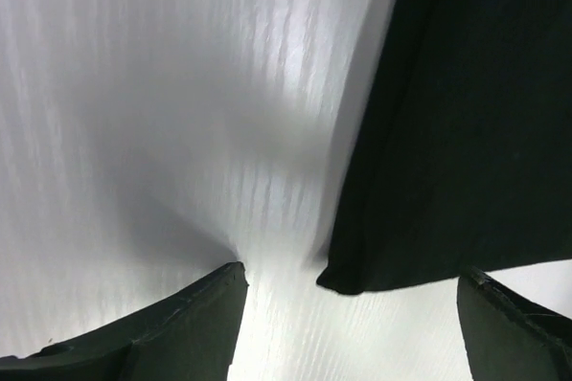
<question>how far away is the black cloth at <547, 98> from the camera in this shot
Give it in inches.</question>
<answer>6.9</answer>
<question>For this frame, decide whether the end effector is aligned with the black cloth at <547, 98> to within 1.5 inches.</question>
<answer>no</answer>
